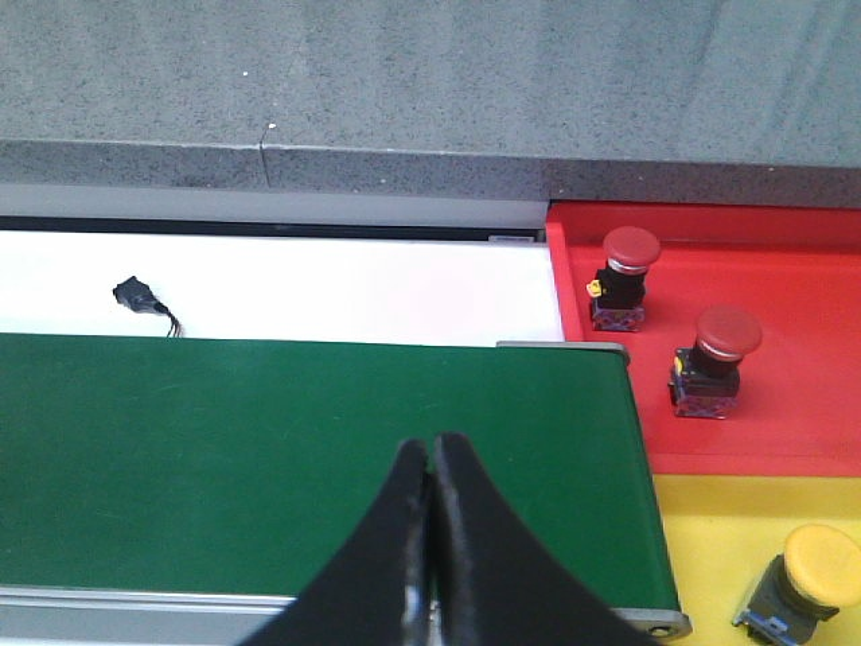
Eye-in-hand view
If this photo were mirrored left to right, would the yellow button at (824, 559) end up on the right half?
Answer:
no
Is the red-capped button at (728, 330) neither right of the centre nor in the exact middle of the photo?
Answer:
no
If each half of the frame held a separate inventory, which half's inventory, left or right, would be missing the yellow button at (824, 559)?
Answer:
left
To approach the red-capped button at (728, 330), should a gripper at the image's centre head left or right in the picture?
Answer:
right
